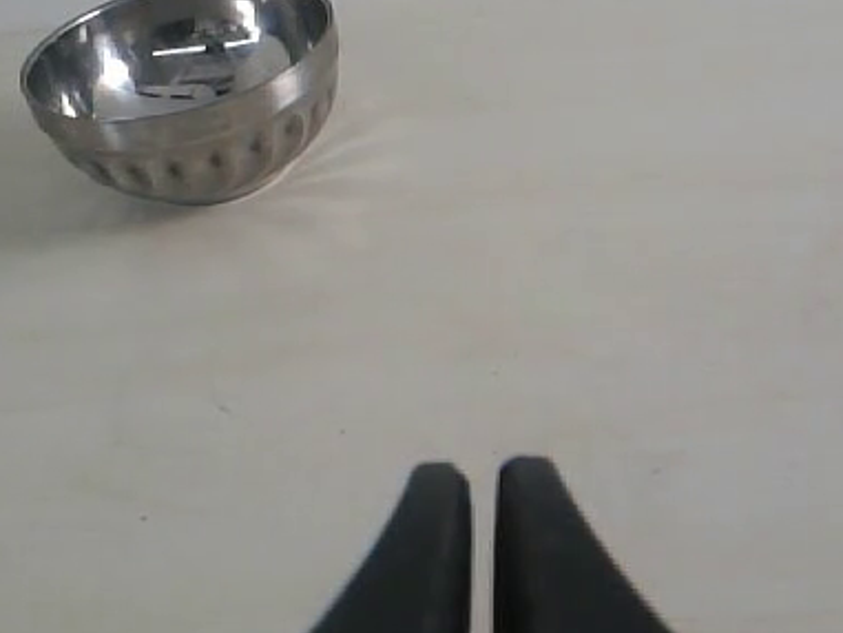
The fingertips would draw level with the plain steel bowl @ (171, 116) after a forward move of 31 cm.
Measured sideways from the fingers, the position of the plain steel bowl @ (171, 116) is 12 cm left.
